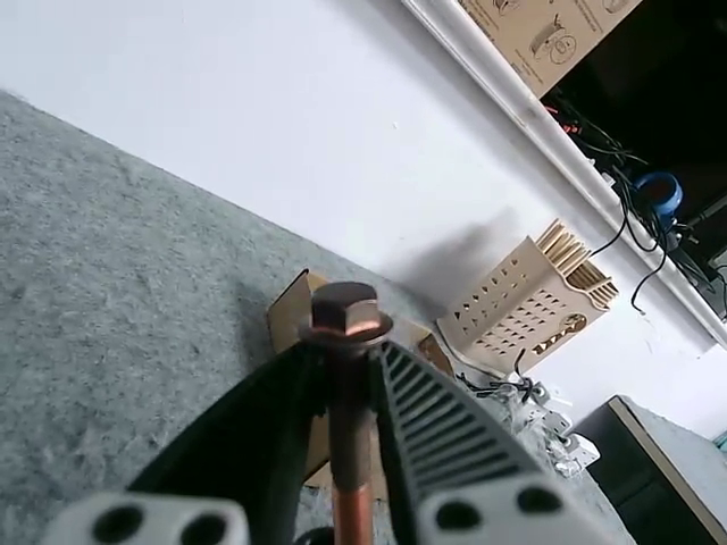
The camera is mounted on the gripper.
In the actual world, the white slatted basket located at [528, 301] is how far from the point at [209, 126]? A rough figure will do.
39 cm.

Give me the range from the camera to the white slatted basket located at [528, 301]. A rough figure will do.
60 cm.

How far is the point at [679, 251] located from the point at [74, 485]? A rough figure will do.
93 cm.

